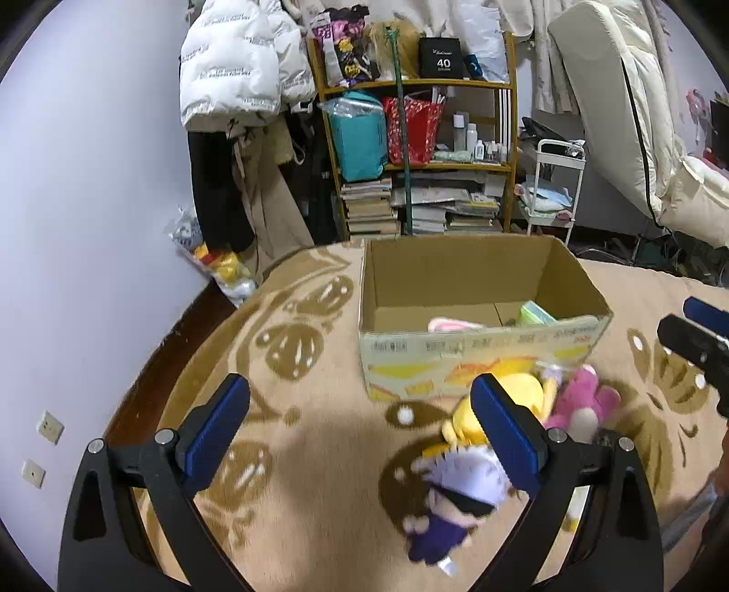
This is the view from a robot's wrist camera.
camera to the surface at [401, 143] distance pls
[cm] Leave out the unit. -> 85.1
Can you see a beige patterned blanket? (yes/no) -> Yes
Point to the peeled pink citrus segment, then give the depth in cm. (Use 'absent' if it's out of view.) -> absent
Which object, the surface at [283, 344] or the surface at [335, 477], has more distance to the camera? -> surface at [283, 344]
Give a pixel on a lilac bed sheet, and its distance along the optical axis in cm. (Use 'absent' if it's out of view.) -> absent
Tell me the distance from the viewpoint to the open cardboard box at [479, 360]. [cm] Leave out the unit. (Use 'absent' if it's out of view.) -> 22.6
